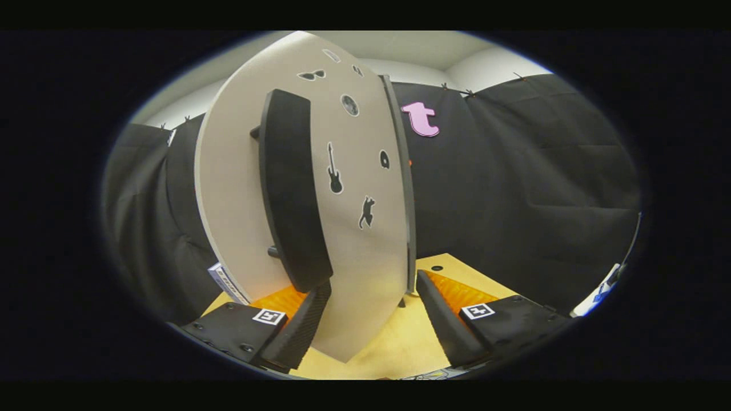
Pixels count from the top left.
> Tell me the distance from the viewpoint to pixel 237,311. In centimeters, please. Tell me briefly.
6.7 cm, roughly.
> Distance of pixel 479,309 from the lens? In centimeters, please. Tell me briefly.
Maybe 7.5 cm.
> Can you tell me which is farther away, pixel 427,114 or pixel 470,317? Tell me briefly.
Farther: pixel 427,114
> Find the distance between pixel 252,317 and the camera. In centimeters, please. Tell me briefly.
Looks like 6.6 cm.
